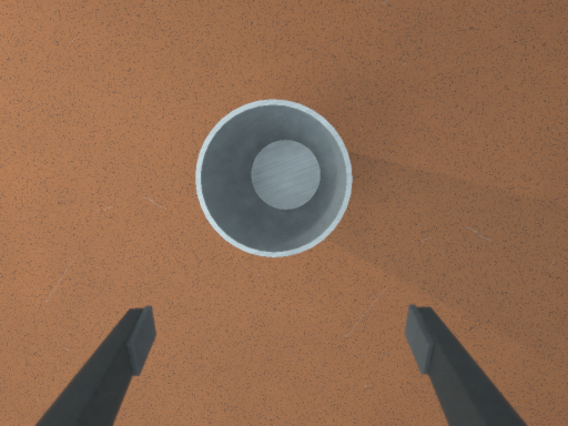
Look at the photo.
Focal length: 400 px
Depth check: which is nearer the camera, the point at [485, 239] or the point at [253, 225]?
the point at [253, 225]
What's the depth of the cup at [273, 178] in this frame?
33.4 cm
How far is the point at [369, 252] from the cup at [273, 178]?
10.4 cm
